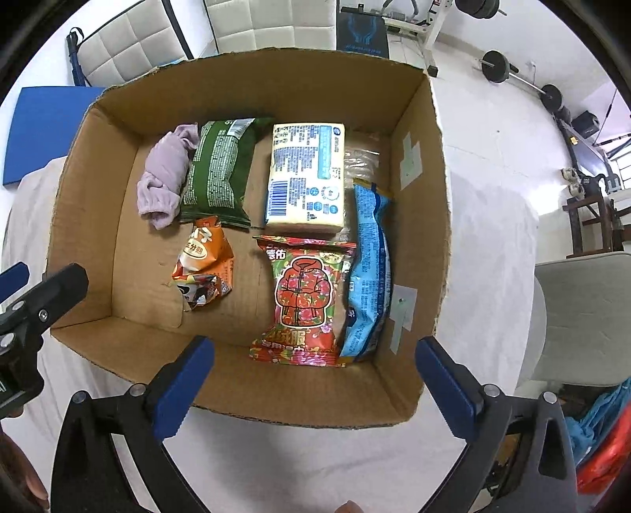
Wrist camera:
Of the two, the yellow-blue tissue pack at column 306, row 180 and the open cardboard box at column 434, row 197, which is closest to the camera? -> The open cardboard box
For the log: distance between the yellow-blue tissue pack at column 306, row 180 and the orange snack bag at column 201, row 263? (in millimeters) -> 96 mm
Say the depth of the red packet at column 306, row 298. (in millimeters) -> 174 mm
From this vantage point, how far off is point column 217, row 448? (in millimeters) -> 193 mm
